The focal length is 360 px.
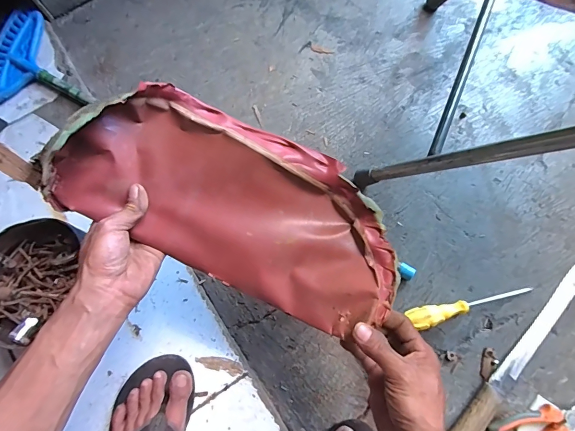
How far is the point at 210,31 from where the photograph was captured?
2.392ft

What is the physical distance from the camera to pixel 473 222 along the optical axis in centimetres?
61.8

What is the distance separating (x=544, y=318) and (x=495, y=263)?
0.352 ft

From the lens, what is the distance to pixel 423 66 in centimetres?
69.4

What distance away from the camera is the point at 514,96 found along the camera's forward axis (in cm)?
67.5

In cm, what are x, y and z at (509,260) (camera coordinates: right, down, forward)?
(36.5, 7.5, 60.0)

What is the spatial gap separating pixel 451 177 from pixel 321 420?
0.45m

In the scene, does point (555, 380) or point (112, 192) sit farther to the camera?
point (555, 380)

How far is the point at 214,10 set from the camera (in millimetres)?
736

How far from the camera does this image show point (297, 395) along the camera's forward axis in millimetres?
566

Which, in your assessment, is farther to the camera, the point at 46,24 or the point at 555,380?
the point at 46,24

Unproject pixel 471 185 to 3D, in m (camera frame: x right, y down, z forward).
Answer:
(0.319, -0.052, 0.632)

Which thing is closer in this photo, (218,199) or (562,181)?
(218,199)

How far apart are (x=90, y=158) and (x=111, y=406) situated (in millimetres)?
386

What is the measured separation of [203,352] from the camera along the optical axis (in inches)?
22.26

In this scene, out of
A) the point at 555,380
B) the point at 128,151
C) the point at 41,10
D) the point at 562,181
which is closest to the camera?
the point at 128,151

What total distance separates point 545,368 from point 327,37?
680 millimetres

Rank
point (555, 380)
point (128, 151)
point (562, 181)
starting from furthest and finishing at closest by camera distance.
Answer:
point (562, 181)
point (555, 380)
point (128, 151)

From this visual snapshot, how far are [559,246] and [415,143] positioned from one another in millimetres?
288

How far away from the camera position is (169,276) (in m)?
0.59

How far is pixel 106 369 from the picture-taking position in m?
0.56

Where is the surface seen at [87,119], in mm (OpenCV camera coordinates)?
(-189, -91, 343)

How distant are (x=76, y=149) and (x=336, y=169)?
28.2 cm
